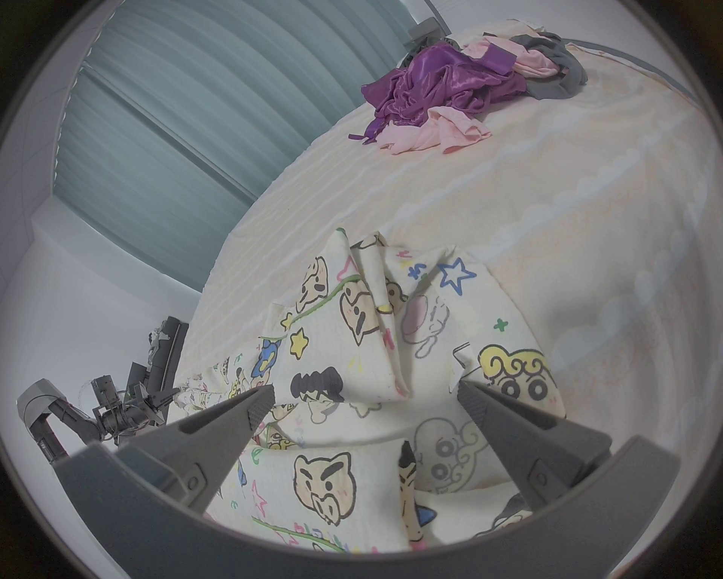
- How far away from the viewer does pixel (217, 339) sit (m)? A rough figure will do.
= 0.37
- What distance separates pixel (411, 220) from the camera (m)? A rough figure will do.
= 0.17
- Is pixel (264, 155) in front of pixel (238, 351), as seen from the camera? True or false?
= False
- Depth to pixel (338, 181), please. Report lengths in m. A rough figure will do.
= 0.33
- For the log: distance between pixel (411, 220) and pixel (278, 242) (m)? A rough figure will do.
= 0.29
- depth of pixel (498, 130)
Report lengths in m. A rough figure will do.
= 0.15
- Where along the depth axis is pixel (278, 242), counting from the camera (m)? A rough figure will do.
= 0.37
